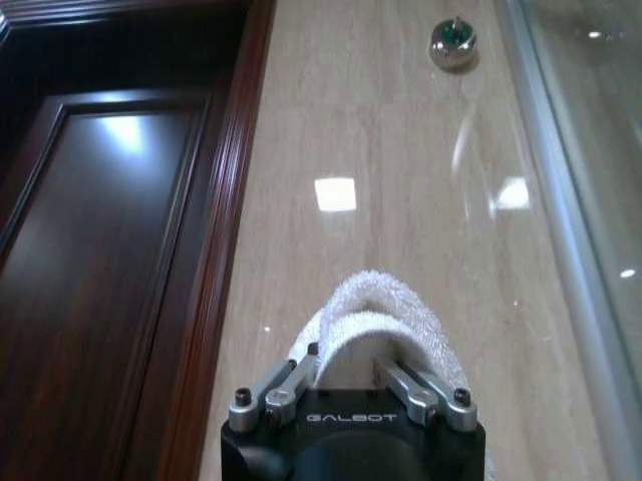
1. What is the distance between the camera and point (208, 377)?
Approximately 39.0 cm
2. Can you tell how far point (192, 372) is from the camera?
Approximately 39.2 cm
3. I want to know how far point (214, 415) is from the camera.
Approximately 37.7 cm
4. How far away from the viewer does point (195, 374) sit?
Approximately 39.1 cm
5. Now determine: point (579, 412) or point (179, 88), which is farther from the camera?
Point (179, 88)
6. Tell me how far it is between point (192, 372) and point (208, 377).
Approximately 2.1 cm
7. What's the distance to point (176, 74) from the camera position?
Approximately 71.2 cm
